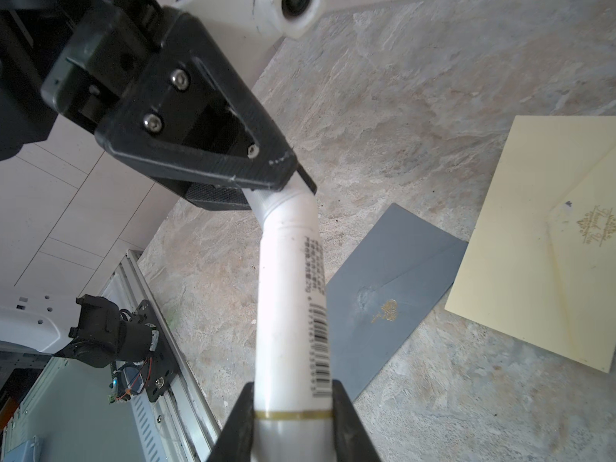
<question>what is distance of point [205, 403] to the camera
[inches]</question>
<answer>roughly 14.1in</answer>
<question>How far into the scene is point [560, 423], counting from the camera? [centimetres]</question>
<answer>roughly 20.8cm</answer>
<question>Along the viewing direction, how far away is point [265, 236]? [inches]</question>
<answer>roughly 3.9in</answer>
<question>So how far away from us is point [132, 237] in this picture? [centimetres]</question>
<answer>roughly 65.9cm</answer>
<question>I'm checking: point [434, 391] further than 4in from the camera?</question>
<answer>yes</answer>
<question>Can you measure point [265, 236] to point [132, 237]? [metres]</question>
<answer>roughly 0.724m</answer>
